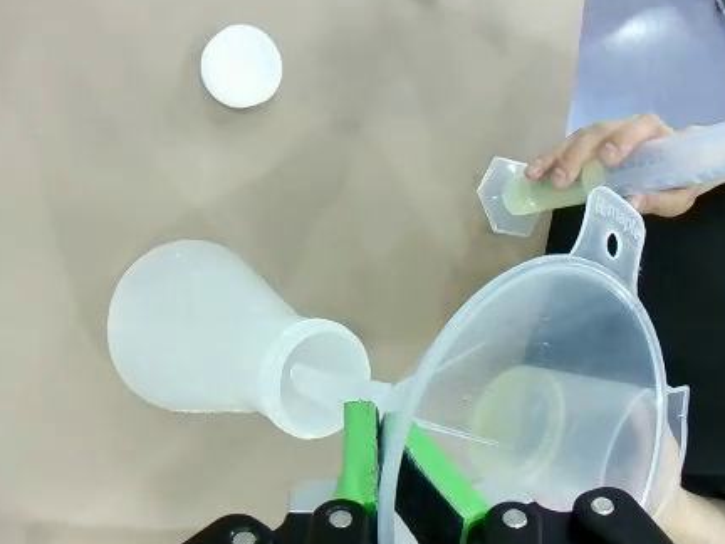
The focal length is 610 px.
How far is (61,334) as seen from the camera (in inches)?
12.72

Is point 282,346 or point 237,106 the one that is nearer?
point 282,346

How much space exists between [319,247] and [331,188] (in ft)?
0.139

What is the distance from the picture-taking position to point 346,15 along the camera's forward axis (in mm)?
422

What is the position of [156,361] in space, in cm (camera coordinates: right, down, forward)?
(-11.0, 4.8, 31.0)

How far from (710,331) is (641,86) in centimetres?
219.7

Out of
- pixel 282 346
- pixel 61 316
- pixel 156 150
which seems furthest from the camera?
pixel 156 150

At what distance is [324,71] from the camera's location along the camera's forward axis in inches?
16.35

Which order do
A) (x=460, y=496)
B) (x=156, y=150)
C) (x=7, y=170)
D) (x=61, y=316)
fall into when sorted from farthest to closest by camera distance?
1. (x=156, y=150)
2. (x=61, y=316)
3. (x=7, y=170)
4. (x=460, y=496)

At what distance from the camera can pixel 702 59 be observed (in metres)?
2.661

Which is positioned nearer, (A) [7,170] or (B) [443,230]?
(A) [7,170]

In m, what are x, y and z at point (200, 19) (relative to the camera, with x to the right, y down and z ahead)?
(-0.104, -0.163, 0.359)

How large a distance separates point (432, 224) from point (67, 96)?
288 mm

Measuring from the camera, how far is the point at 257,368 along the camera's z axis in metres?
0.225

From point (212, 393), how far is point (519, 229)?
1.100 feet

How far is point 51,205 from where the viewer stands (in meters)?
0.316

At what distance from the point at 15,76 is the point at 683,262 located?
512 millimetres

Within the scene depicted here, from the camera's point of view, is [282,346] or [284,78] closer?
[282,346]

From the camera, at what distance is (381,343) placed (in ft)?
1.508

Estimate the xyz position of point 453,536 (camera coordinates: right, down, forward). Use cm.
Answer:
(1.8, 5.2, 11.1)

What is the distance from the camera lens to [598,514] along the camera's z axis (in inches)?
4.10

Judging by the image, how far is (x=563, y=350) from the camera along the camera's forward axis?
0.192 meters

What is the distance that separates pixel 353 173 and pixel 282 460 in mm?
212
